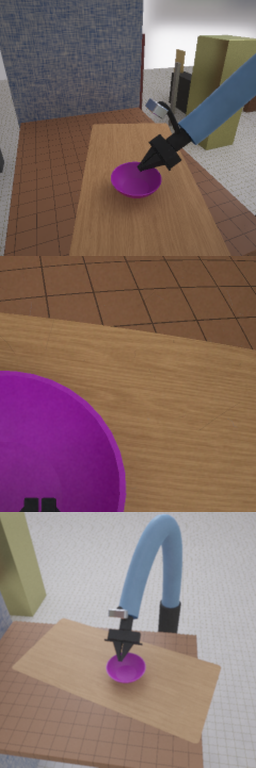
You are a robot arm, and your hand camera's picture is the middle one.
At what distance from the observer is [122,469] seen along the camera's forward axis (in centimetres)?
16.0

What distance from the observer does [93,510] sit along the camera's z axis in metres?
0.163

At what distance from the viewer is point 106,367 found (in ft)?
0.766

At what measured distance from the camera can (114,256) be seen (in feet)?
0.999

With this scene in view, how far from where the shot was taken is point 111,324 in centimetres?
25.6

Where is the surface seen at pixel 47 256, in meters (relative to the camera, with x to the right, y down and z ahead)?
(-0.071, -0.118, 0.292)

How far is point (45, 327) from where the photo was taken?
0.244 meters

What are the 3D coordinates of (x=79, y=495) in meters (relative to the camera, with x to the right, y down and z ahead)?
(-0.024, 0.059, 0.173)

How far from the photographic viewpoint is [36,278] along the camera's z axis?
0.273 metres

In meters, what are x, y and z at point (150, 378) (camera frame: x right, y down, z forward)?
(0.015, -0.004, 0.235)

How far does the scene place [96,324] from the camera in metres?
0.254

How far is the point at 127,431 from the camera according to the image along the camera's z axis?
210 mm
